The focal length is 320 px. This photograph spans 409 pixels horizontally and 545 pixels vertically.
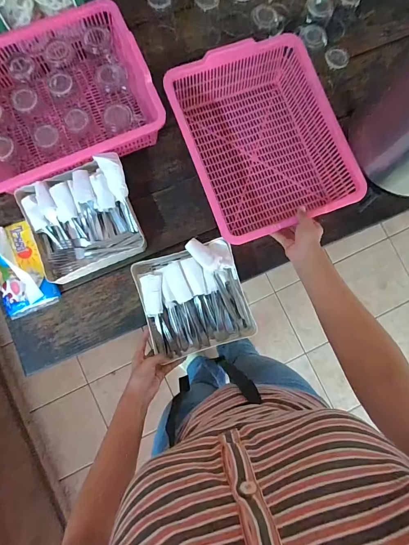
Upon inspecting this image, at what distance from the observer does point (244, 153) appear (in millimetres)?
735

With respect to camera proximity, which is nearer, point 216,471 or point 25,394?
point 216,471

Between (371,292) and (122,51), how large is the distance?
1.322 meters

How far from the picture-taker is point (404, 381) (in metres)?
0.369

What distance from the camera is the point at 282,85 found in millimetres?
721

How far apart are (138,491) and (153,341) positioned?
0.403 m

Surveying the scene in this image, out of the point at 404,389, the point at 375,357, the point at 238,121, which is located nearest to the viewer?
the point at 404,389

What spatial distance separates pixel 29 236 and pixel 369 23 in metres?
0.968

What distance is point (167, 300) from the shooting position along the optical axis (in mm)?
634

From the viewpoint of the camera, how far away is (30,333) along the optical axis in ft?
2.191

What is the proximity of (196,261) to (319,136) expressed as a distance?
38.8 centimetres

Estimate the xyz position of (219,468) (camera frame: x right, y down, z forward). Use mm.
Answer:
(11, 154, 247)

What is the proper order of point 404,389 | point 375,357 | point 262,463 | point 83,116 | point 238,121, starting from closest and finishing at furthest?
point 262,463 → point 404,389 → point 375,357 → point 83,116 → point 238,121

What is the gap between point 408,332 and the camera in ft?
4.615

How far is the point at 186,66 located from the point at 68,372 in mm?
1165

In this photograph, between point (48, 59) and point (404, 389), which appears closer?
point (404, 389)

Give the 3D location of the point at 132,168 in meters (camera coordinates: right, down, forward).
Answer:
(-0.162, -0.235, 0.715)

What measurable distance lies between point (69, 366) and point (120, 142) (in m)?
0.979

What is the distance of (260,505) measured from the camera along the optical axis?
20.3 cm

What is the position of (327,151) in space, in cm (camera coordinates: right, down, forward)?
(26.7, -26.2, 68.3)

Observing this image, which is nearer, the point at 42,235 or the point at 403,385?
the point at 403,385

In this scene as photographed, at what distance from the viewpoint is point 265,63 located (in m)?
0.687

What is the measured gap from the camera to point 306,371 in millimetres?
1395
